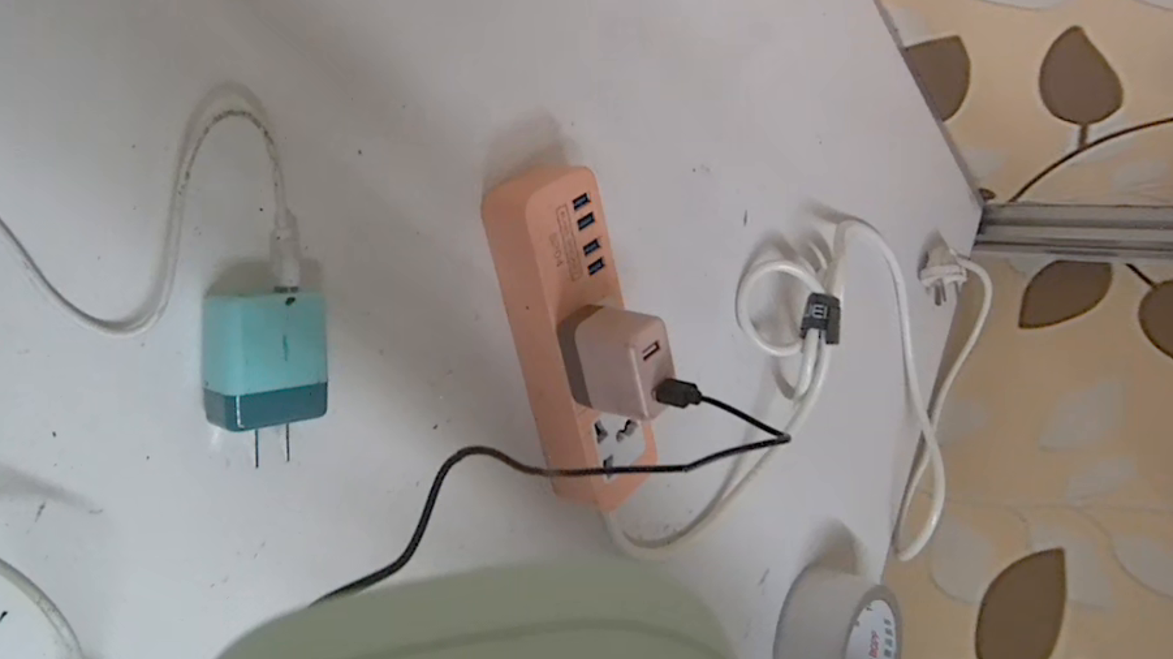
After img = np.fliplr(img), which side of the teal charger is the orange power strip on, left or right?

left

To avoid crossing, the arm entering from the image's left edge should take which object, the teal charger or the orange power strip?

the teal charger

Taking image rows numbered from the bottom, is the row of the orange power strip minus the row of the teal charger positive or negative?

positive

